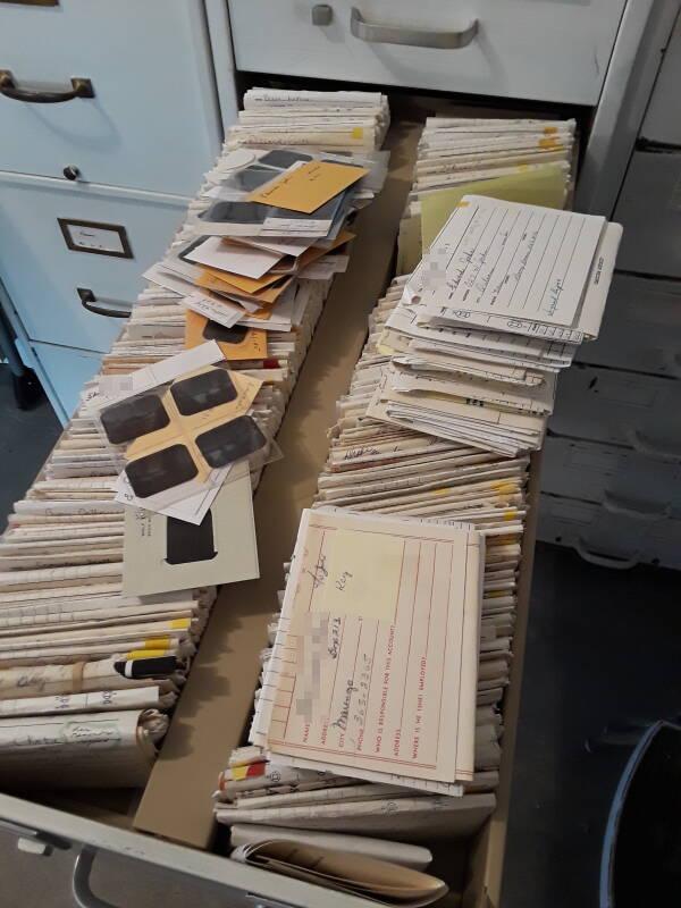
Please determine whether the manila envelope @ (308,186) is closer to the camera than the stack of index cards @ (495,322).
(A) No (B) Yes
A
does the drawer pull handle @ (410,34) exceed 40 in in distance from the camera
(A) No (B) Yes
A
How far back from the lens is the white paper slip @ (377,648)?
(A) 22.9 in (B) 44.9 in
A
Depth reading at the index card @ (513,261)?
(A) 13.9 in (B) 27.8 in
B
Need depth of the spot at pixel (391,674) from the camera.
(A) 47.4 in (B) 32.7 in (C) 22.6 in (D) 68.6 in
C
